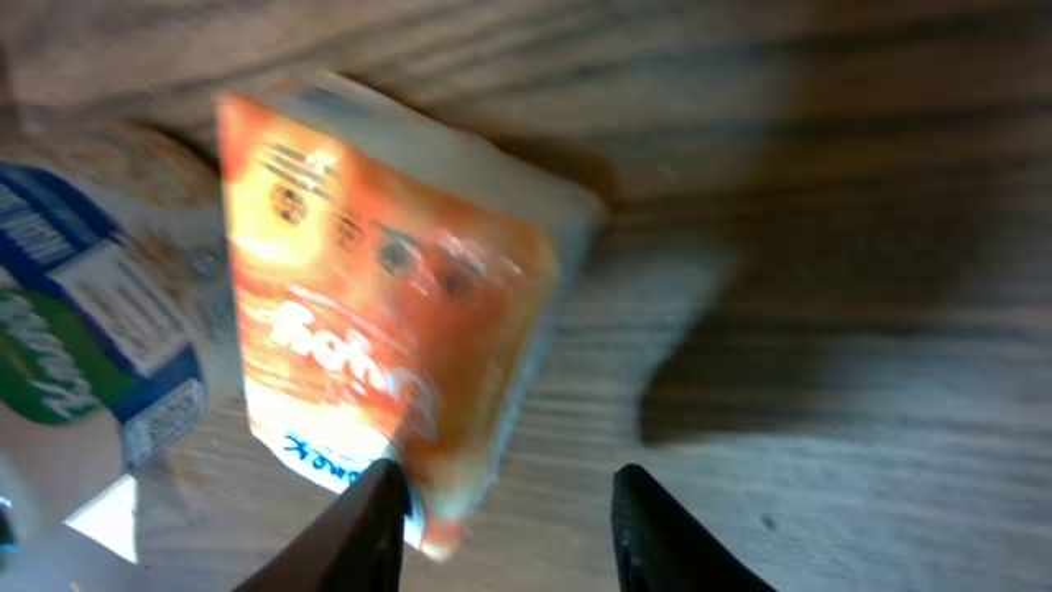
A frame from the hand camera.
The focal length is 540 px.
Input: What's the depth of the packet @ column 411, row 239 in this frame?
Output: 7.7 centimeters
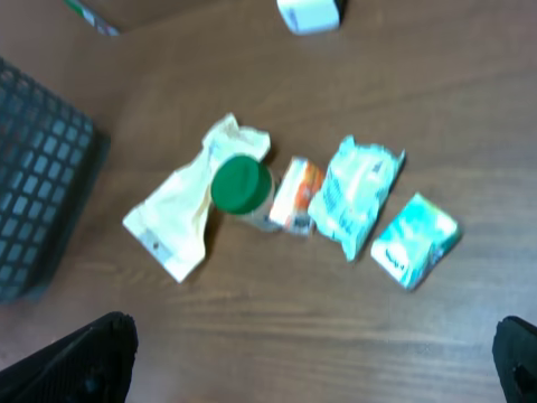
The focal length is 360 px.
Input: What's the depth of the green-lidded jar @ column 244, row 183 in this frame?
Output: 38.5 centimeters
